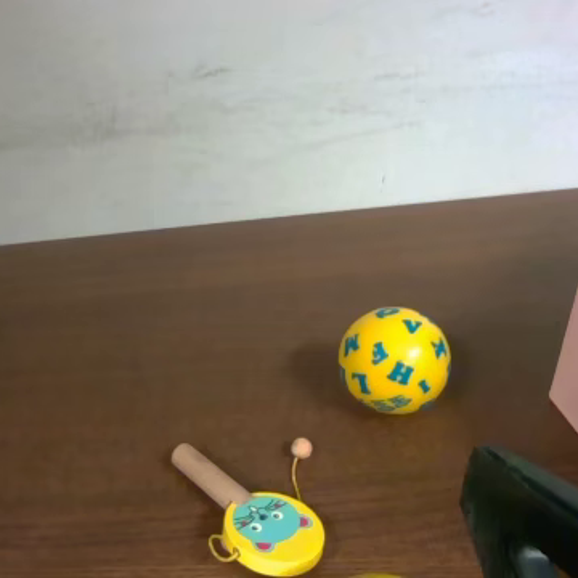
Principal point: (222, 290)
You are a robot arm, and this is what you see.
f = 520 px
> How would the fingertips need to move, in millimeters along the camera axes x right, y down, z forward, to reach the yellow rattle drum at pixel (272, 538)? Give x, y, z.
25, 87, 156
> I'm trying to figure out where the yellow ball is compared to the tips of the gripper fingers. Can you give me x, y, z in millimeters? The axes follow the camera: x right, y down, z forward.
103, 6, 219
